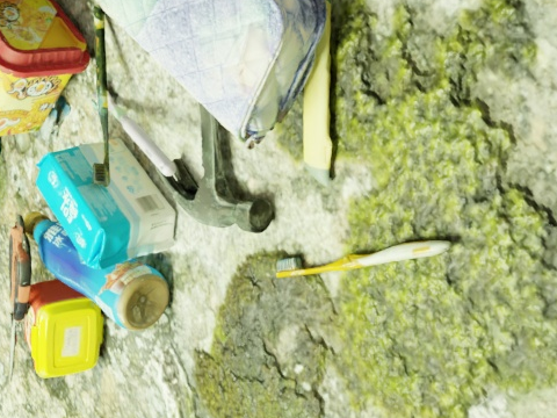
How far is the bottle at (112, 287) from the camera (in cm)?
111.3
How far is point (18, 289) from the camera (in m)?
1.185
